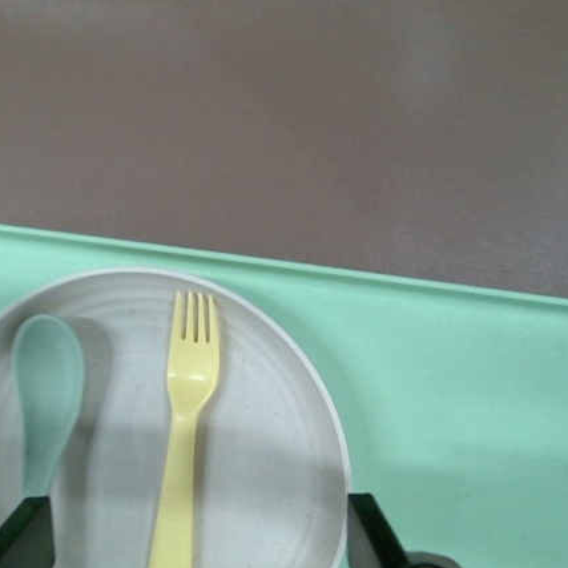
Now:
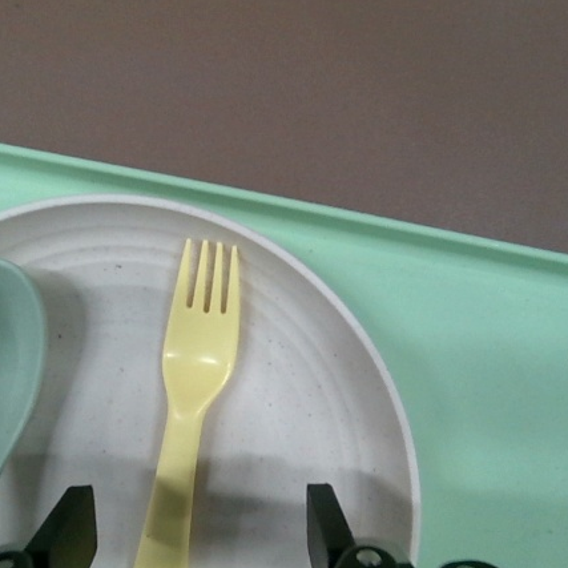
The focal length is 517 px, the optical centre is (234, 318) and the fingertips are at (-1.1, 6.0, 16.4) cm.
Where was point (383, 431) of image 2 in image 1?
[325, 424]
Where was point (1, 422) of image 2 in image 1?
[57, 426]
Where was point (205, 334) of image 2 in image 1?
[196, 358]
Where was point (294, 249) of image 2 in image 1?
[258, 292]
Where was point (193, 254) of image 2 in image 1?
[183, 302]
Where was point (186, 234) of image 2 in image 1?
[177, 288]
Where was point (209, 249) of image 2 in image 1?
[193, 298]
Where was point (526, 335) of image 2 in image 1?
[441, 346]
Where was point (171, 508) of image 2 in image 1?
[178, 487]
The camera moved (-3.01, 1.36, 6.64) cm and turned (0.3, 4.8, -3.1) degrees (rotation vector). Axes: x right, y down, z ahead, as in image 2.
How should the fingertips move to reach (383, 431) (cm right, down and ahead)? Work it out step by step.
Same point in image 1: (325, 424)
Lens distortion: small
Without the rotation = (325, 424) rotated by (-0.3, -4.8, 3.1) degrees = (275, 429)
Shift in x = 275 - 383 = -108 px
Pixels from centre = 275 - 234 = 41 px
Depth = (focal length * move right - pixels from centre * move ahead) / shift = (517 * (-3.01) - 41 * 6.64) / (-108) = (-1556.17 - 272.24) / (-108) = -1828.41 / (-108) = 16.9 cm
Right of the camera = (x - centre x) * depth / focal length = (383 - 234) * 16.9 / 517 = 4.9 cm
Down from the camera = (y - centre y) * depth / focal length = (431 - 318) * 16.9 / 517 = 3.7 cm
From the fingertips = (right, down, depth) - fingertips = (4.9, 3.7, 16.9) - (-1.1, 6.0, 16.4) = (6.0, -2.3, 0.5) cm
Would the fingertips close on that exact spot? no
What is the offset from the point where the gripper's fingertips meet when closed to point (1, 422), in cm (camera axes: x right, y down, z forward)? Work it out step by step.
Same point in image 1: (57, 426)
Lens distortion: small
Without the rotation = (57, 426) rotated by (-0.3, -4.8, 3.1) degrees = (1, 421)
Shift in y = 421 - 422 = -1 px, too small to triangulate
Depth: about 17.5 cm
Right of the camera = (x - centre x) * depth / focal length = (1 - 234) * 17.5 / 517 = -7.9 cm
Down from the camera = (y - centre y) * depth / focal length = (422 - 318) * 17.5 / 517 = 3.5 cm
From the fingertips = (right, down, depth) - fingertips = (-7.9, 3.5, 17.5) - (-1.1, 6.0, 16.4) = (-6.8, -2.5, 1.1) cm
Would the fingertips close on that exact spot? no
